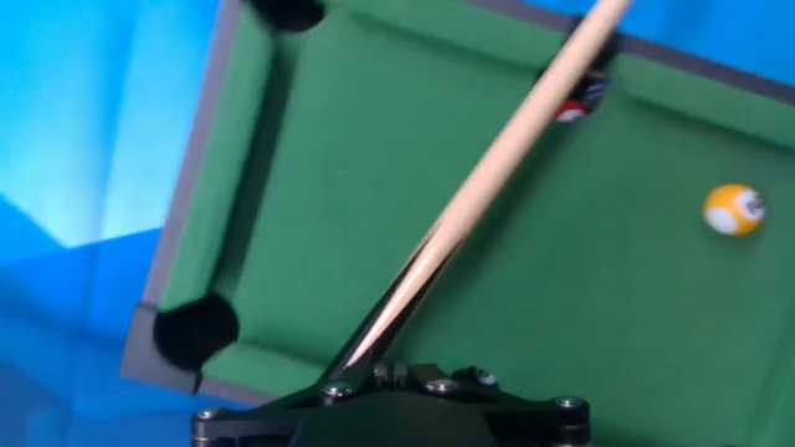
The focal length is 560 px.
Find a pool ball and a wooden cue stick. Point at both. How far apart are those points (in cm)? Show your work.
Pool ball: at (733, 205), depth ≈ 27.2 cm
Wooden cue stick: at (519, 134), depth ≈ 26.1 cm
Gap in the image plane ≈ 11.0 cm
Depth gap = 27.2 − 26.1 = 1.1 cm
Straight-line distance = √(gap in the image plane² + depth gap²) = √(11.0² + 1.1²) = 11.1 cm
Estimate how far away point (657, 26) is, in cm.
33.8
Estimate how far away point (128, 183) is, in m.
0.341
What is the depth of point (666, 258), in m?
0.298
